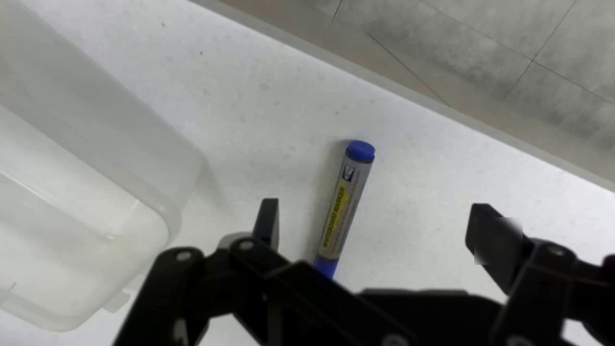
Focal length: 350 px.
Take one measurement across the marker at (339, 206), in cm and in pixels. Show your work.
Physical size ≈ 1.7 cm
Opposite edges: (331, 204), (354, 212)
Size in the image = sqrt((354 - 331)^2 + (212 - 204)^2) = 24 px
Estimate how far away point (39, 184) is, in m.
0.244
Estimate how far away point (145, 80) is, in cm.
21.1
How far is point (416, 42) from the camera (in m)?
1.084
